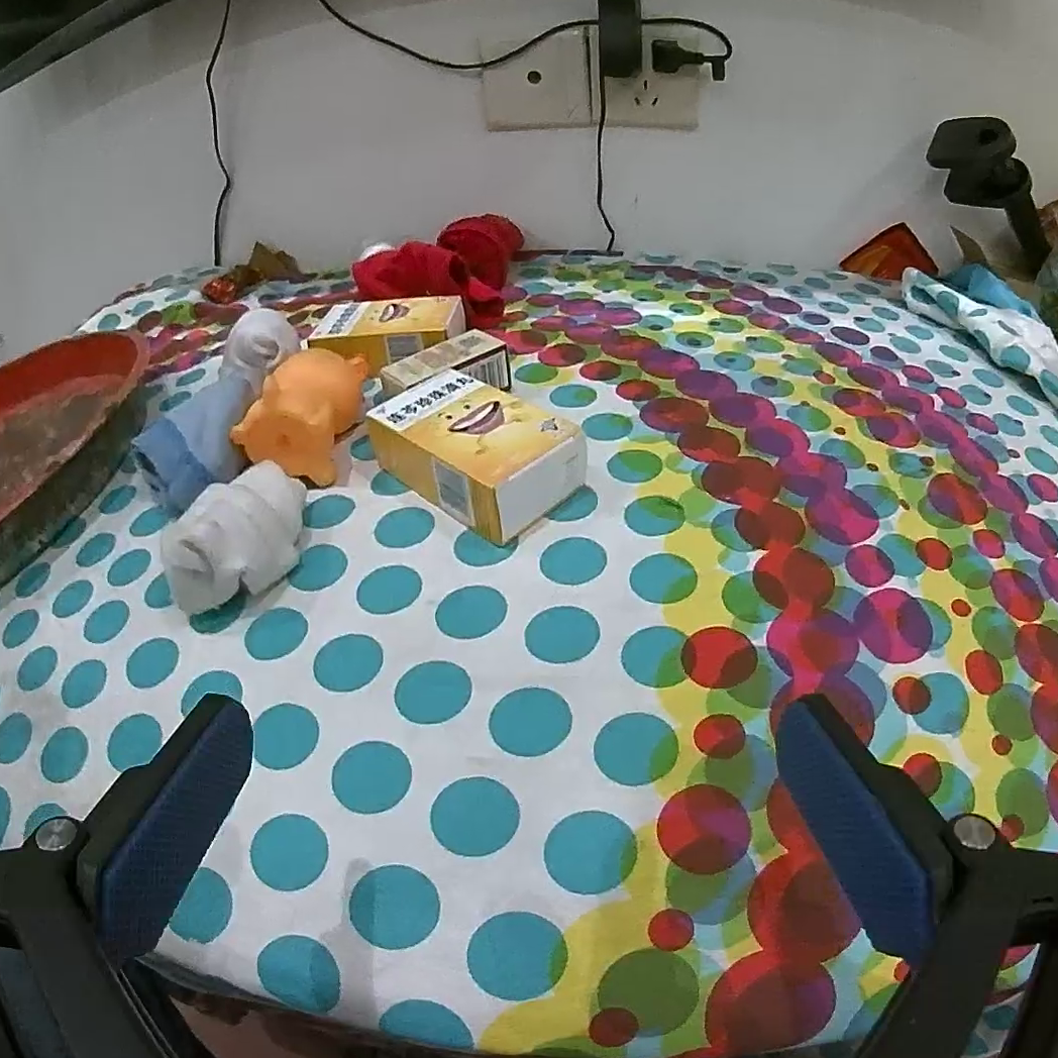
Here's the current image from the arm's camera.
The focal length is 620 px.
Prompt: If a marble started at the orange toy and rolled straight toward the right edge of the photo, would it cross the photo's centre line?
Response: yes

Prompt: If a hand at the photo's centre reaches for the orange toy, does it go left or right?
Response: left

